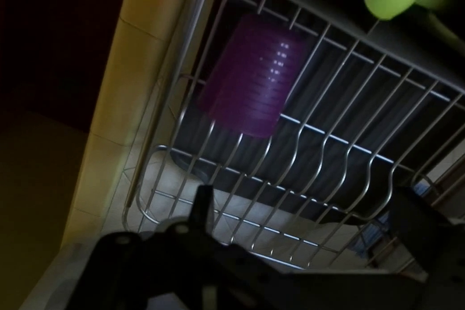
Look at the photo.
the purple cup at (253, 79), width
In cm, please. Answer in a sentence.
Answer:
I'd put it at 7.4 centimetres.
How long is the purple cup at (253, 79) physically (cm)? Tell me briefly.
Answer:
Approximately 10.8 centimetres.
In terms of depth, which comes first from the camera: the dark dish rack at (347, 143) or the purple cup at (253, 79)? Answer in a sentence.
Answer:
Pretty sure it's the purple cup.
